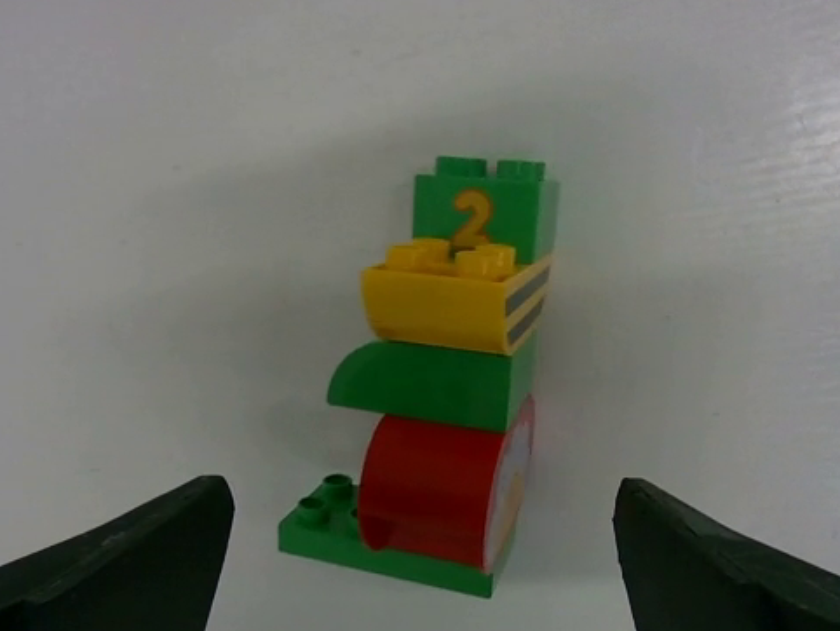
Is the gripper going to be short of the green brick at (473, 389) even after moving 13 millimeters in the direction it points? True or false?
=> true
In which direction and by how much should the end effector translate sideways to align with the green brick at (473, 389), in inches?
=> right 0.5 inches
